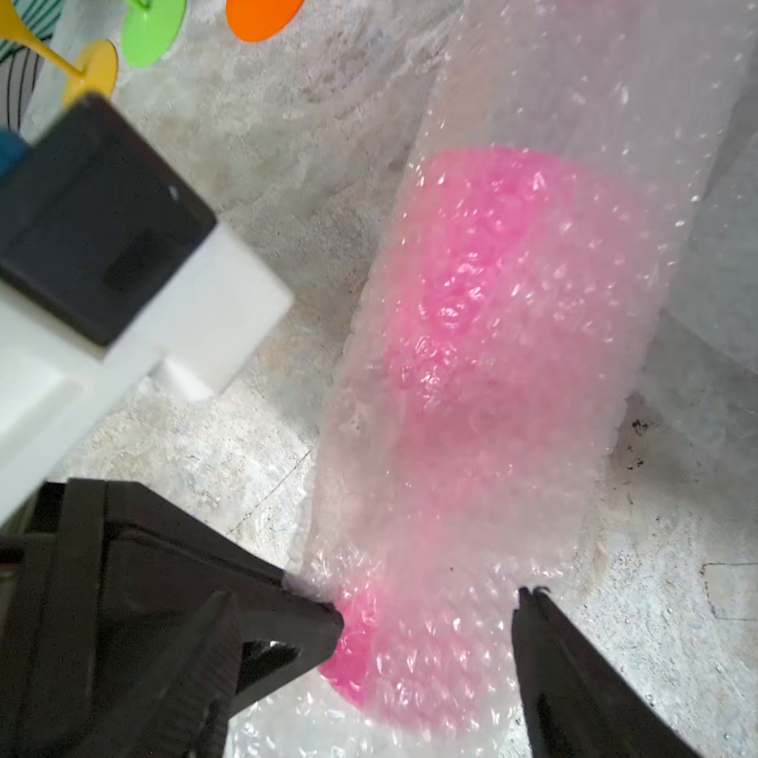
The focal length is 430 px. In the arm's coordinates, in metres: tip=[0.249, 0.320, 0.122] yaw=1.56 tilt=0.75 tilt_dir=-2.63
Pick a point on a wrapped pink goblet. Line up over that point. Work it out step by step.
Wrapped pink goblet: pixel (493, 307)
Spot straight below the gripper: (469, 535)
Offset right in the image ~ 0.024 m
Offset up in the image ~ 0.076 m
Image right, in the arm's axes = (cos(yaw), sin(yaw)) = (cos(1.56), sin(1.56)) = (0.011, 1.000)
Image up, in the arm's axes = (-sin(yaw), cos(yaw)) = (-1.000, 0.011)
Move = offset right * image right + offset up * image up = 0.024 * (0.011, 1.000) + 0.076 * (-1.000, 0.011) = (-0.076, 0.025) m
New position = tip + move = (0.249, 0.320) + (-0.076, 0.025) = (0.173, 0.345) m
Length of the move = sqrt((-0.076)**2 + 0.025**2) = 0.080 m
Lined up before the move (within 0.02 m)? 0.080 >= 0.02, so no
